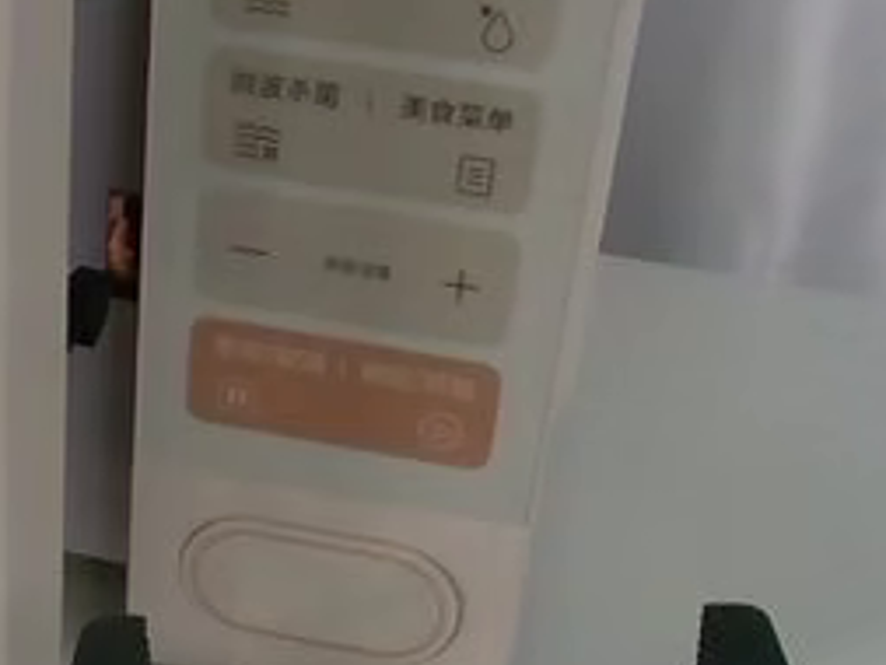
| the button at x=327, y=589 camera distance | 28 centimeters |
